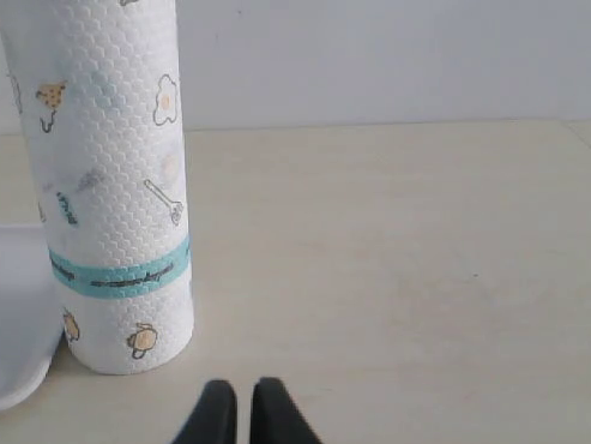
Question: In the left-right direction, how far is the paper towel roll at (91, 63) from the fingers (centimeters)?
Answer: 6.7 centimeters to the left

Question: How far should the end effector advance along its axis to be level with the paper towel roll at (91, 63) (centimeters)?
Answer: ~17.7 centimeters

